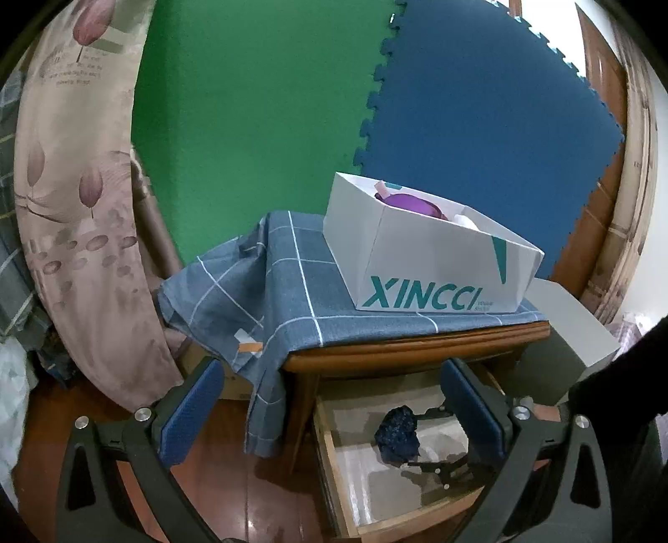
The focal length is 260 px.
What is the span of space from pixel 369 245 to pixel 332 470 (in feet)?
0.865

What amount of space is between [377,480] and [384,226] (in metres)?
0.354

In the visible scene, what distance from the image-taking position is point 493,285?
298 millimetres

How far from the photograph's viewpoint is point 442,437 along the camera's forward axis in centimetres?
37.1

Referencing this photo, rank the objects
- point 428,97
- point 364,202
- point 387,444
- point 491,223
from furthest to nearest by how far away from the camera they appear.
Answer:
point 428,97 → point 491,223 → point 387,444 → point 364,202

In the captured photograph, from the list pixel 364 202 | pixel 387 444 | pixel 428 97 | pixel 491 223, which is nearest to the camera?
pixel 364 202

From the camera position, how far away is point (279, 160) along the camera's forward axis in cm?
54.5

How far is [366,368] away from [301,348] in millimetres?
69

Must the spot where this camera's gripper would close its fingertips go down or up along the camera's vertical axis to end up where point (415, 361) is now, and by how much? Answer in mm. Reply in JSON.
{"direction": "down", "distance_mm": 46}

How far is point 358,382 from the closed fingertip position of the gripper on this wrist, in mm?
369

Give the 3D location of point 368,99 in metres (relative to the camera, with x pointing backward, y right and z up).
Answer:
(-0.485, 0.083, 0.432)

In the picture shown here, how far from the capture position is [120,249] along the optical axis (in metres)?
0.387

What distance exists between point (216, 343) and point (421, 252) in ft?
1.458

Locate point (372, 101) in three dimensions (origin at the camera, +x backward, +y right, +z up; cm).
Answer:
(-48.7, 9.2, 42.8)

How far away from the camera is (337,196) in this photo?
1.218ft

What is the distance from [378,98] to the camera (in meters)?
0.482

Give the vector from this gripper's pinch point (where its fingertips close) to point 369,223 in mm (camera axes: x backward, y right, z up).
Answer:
(-117, 37, 94)

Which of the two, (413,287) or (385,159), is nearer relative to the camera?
(413,287)

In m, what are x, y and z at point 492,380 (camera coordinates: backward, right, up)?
(-0.426, 0.328, -0.197)

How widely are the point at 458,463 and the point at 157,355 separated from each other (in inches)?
23.76

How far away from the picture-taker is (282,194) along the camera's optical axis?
1.925ft

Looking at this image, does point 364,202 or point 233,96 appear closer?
point 364,202

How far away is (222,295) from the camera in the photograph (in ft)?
1.565

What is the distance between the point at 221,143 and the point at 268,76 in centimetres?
19.5

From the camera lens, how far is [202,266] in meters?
0.502

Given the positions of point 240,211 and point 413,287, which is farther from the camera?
point 240,211

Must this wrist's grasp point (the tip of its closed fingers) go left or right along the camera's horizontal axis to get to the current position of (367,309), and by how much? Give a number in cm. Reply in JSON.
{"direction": "right", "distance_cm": 3.8}
